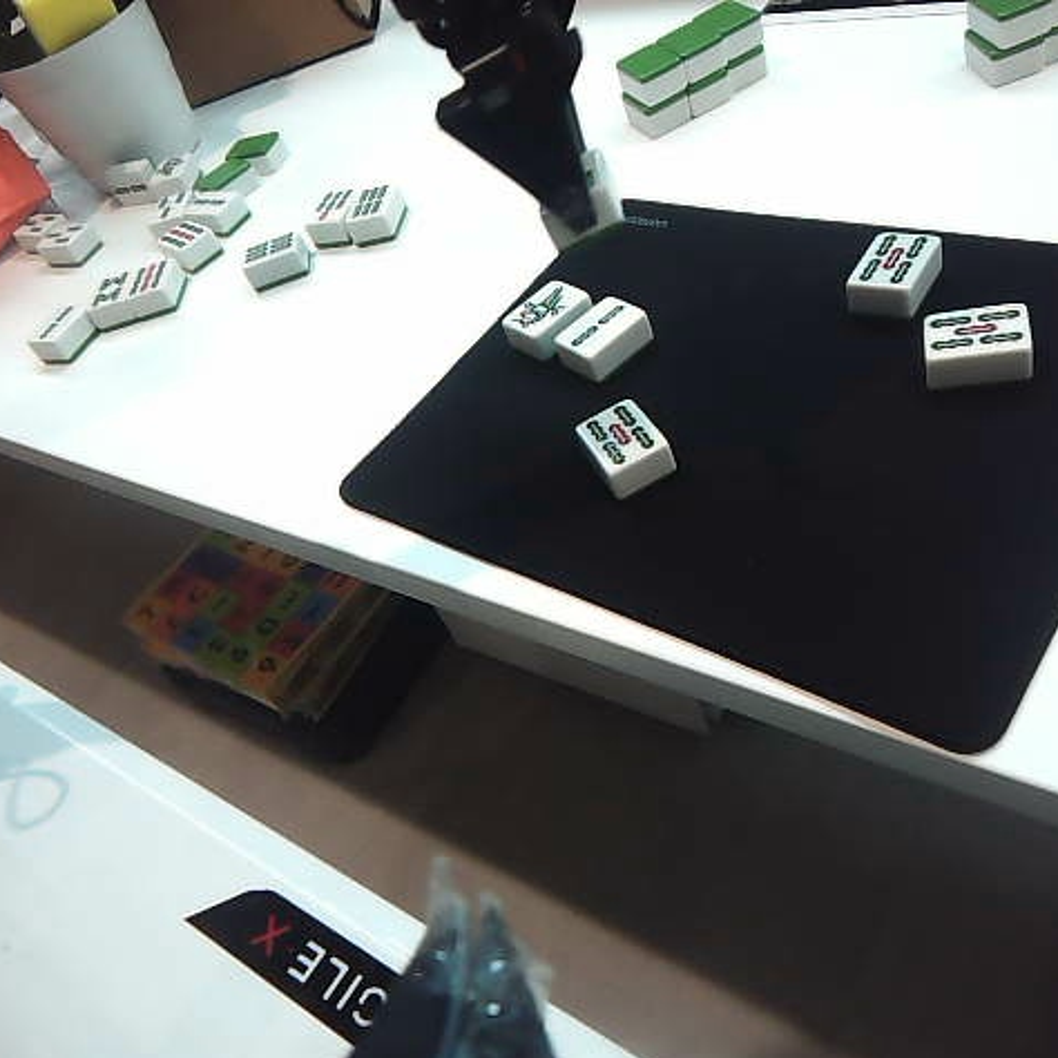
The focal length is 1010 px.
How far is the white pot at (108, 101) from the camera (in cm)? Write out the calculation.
Actual size ≈ 12.9 cm
Edge pixels: (45, 135), (172, 70)
Apparent size = sqrt((172 - 45)^2 + (135 - 70)^2) = 143 px
Distance from the camera = focal length * actual size / apparent size = 1010 * 12.9 / 143 = 91.1 cm
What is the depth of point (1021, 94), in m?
0.620
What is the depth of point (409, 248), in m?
0.728
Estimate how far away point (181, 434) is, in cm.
65.8
